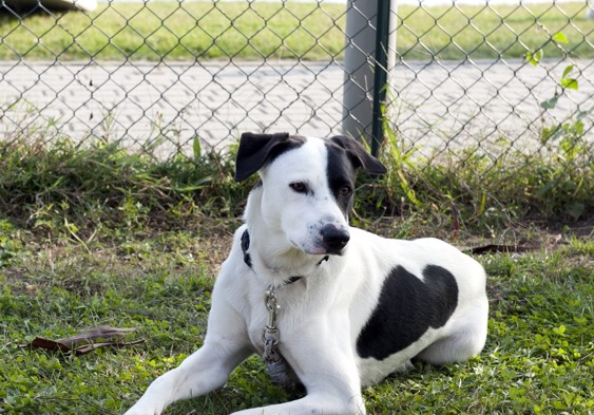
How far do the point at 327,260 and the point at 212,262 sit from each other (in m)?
1.47

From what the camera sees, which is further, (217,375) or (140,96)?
(140,96)

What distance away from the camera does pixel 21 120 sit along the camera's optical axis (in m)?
5.00

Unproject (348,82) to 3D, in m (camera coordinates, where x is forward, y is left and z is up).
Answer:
(5.11, -0.28, 0.67)

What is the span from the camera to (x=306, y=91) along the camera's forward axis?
801 cm

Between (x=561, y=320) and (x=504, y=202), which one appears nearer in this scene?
(x=561, y=320)

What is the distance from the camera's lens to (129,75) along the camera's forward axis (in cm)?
869

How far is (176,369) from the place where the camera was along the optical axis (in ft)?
10.1

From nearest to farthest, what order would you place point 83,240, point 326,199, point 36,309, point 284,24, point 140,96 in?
1. point 326,199
2. point 36,309
3. point 83,240
4. point 140,96
5. point 284,24

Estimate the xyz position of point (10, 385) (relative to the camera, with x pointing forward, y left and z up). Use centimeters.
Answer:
(322, 97, -60)

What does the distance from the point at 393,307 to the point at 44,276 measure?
1722 mm

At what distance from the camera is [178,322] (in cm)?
386

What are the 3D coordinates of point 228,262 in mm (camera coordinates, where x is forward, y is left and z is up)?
(3263, 235, -188)

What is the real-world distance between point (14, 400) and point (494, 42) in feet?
26.2

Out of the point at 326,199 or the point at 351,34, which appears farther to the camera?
the point at 351,34

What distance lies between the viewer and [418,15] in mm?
11750

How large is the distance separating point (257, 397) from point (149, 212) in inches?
75.5

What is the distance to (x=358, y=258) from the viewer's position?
130 inches

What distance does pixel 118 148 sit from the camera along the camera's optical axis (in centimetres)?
508

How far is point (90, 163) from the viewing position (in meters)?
4.93

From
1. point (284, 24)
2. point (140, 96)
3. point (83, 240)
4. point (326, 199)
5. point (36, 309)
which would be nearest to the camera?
point (326, 199)

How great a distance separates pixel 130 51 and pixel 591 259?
5.34 metres

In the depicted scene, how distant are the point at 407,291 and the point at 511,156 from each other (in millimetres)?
2096
